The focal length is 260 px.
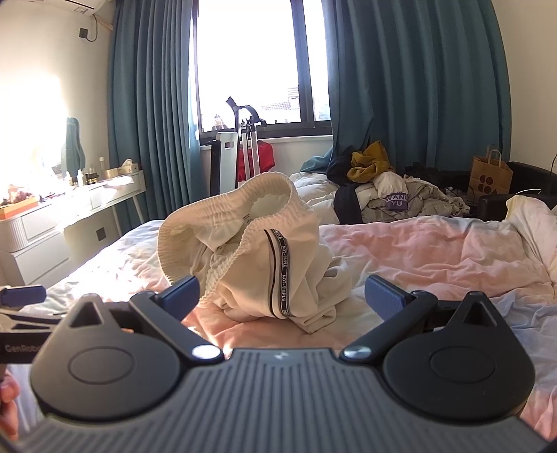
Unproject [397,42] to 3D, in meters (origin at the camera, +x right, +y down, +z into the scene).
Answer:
(0.754, -1.147, 1.320)

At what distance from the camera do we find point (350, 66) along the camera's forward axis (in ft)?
4.54

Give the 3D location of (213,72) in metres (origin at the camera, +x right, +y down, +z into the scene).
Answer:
(-0.542, -1.114, 1.750)

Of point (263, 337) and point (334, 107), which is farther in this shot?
point (334, 107)

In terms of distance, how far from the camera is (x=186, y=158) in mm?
1727

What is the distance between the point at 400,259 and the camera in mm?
530

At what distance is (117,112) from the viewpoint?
1709 millimetres

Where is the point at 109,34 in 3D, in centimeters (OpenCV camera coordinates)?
(-155.4, -161.9, 148.4)

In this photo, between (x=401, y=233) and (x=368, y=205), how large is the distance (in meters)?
0.59

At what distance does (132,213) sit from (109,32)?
1.70 meters

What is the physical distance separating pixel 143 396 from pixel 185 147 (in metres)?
1.87

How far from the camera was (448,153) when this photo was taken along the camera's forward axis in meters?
1.50

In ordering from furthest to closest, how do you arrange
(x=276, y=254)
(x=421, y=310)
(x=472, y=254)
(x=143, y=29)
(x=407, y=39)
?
(x=143, y=29) → (x=407, y=39) → (x=472, y=254) → (x=276, y=254) → (x=421, y=310)

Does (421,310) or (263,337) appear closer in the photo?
(421,310)

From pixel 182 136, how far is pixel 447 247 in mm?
1733

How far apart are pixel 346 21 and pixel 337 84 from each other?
47.6cm

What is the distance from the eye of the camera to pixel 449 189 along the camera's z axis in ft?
4.73

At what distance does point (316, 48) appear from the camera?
5.213 ft

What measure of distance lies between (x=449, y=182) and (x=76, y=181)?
2.59 meters

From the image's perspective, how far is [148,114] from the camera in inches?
66.75

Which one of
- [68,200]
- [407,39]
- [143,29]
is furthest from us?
[143,29]

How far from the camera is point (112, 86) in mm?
1652

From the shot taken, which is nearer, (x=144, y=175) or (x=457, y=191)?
(x=457, y=191)
